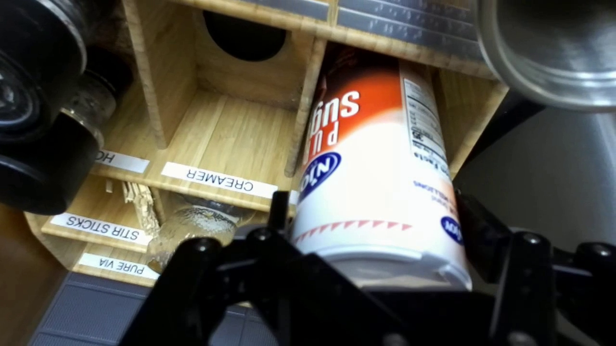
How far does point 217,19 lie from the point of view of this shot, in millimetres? 249
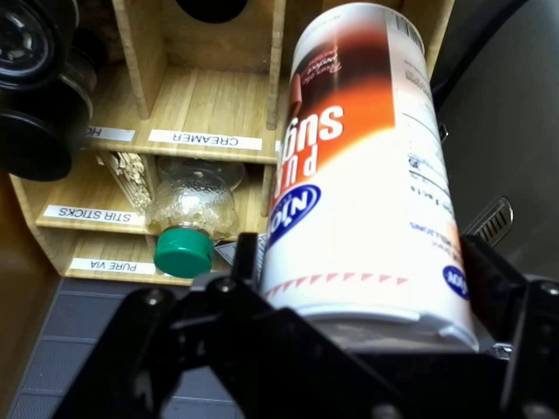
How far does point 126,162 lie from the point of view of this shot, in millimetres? 317
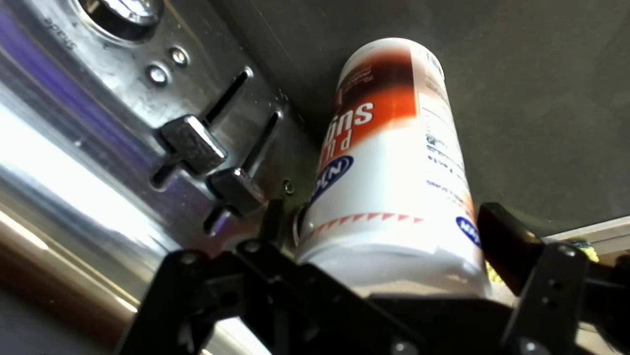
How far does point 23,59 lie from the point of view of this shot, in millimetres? 135
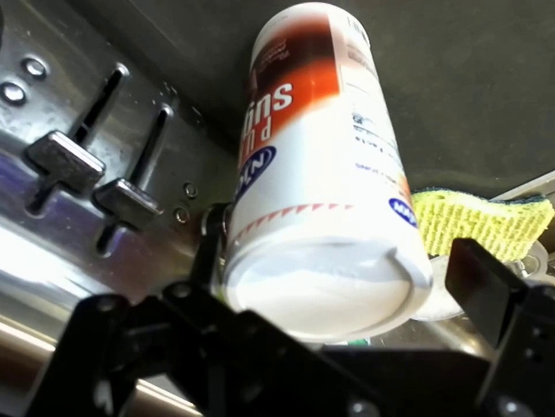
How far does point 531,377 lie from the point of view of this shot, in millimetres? 81
